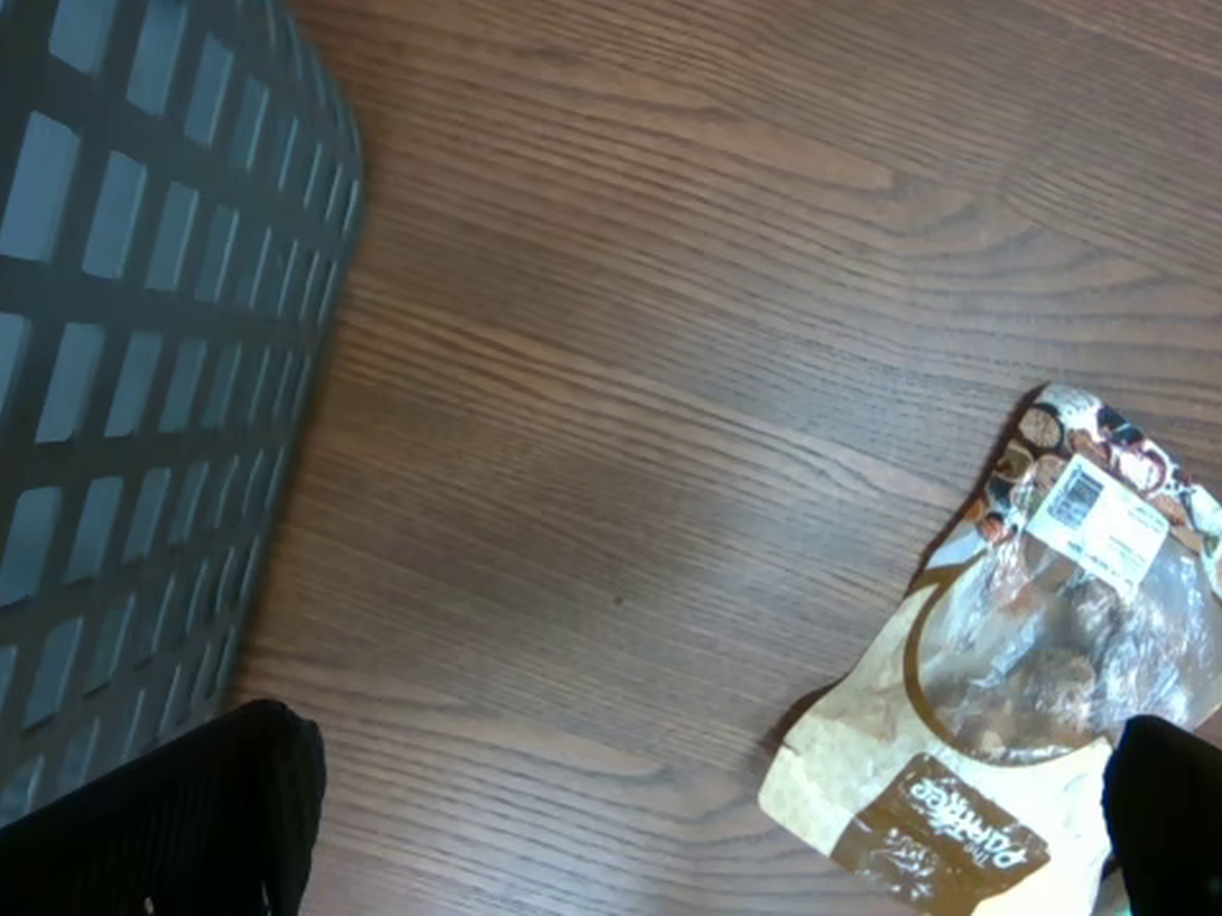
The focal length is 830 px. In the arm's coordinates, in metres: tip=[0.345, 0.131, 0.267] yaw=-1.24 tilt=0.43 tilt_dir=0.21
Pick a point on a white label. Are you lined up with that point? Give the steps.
White label: pixel (1098, 524)
Spot straight below the gripper: (670, 516)
Offset right in the image ≈ 0.179 m
Offset up in the image ≈ 0.001 m
Image right, in the arm's axes = (cos(yaw), sin(yaw)) = (cos(-1.24), sin(-1.24)) = (0.325, -0.946)
Image up, in the arm's axes = (-sin(yaw), cos(yaw)) = (0.946, 0.325)
Move = offset right * image right + offset up * image up = 0.179 * (0.325, -0.946) + 0.001 * (0.946, 0.325) = (0.059, -0.169) m
New position = tip + move = (0.345, 0.131) + (0.059, -0.169) = (0.404, -0.038) m
Length of the move = sqrt(0.059^2 + (-0.169)^2) = 0.179 m
Lined up (within 0.02 m)? 0.179 >= 0.02, so no
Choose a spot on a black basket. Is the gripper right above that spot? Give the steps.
Black basket: pixel (128, 190)
Spot straight below the gripper: (670, 516)
Offset right in the image ≈ -0.123 m
Offset up in the image ≈ 0.090 m
Image right, in the arm's axes = (cos(yaw), sin(yaw)) = (cos(-1.24), sin(-1.24)) = (0.325, -0.946)
Image up, in the arm's axes = (-sin(yaw), cos(yaw)) = (0.946, 0.325)
Move = offset right * image right + offset up * image up = -0.123 * (0.325, -0.946) + 0.090 * (0.946, 0.325) = (0.045, 0.146) m
New position = tip + move = (0.345, 0.131) + (0.045, 0.146) = (0.390, 0.277) m
Length of the move = sqrt(0.045^2 + 0.146^2) = 0.153 m
Lined up (within 0.02 m)? 0.153 >= 0.02, so no
